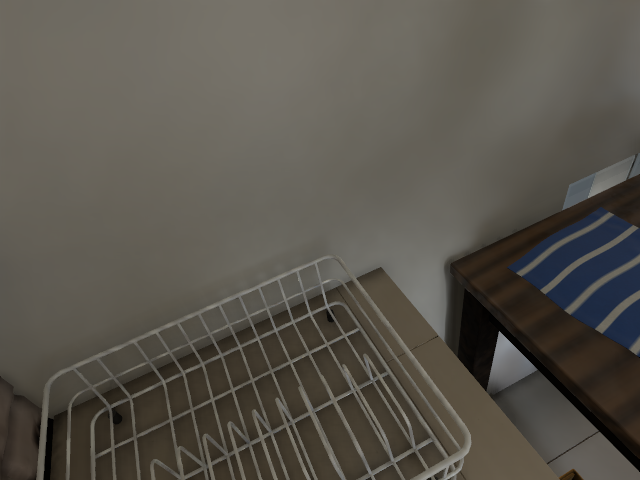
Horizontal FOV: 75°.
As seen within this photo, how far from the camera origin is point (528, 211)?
854 mm

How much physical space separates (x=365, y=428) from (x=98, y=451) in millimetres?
373

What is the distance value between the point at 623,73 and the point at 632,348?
0.468m

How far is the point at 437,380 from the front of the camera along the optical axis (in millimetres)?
583

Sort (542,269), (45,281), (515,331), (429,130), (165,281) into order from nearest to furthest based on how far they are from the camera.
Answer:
(45,281) < (165,281) < (429,130) < (515,331) < (542,269)

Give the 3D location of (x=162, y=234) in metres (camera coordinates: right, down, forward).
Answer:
(-0.202, -0.007, 0.540)

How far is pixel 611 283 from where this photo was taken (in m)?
0.712

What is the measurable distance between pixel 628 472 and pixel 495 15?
127.8 cm

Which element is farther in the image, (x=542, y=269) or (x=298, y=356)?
(x=542, y=269)

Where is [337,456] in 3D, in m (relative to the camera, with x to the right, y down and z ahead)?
(0.022, 0.273, 0.530)

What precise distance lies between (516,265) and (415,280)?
7.28 inches

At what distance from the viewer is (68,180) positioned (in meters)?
0.455

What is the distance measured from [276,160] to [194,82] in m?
0.140

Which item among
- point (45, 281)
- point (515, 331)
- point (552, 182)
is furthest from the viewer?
point (552, 182)

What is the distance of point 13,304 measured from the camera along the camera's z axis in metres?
0.511

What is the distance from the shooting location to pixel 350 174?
610mm

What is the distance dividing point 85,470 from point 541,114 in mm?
876

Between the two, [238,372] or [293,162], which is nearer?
[293,162]

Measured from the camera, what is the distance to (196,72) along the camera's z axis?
44.6cm

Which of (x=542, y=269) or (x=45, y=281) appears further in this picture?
(x=542, y=269)

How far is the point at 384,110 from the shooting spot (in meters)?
0.571

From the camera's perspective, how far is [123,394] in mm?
647

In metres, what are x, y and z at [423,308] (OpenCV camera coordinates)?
(0.222, 0.147, 0.899)
